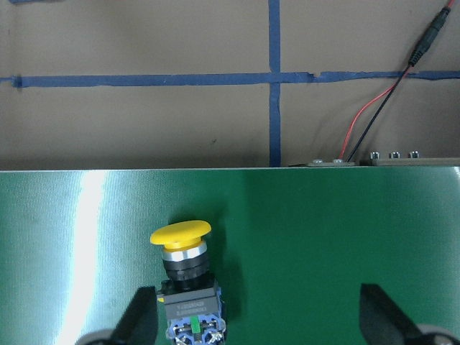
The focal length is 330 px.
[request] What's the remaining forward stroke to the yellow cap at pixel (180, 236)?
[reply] The yellow cap at pixel (180, 236): 52 millimeters.
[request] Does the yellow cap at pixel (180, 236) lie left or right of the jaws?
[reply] Going by the photo, left.
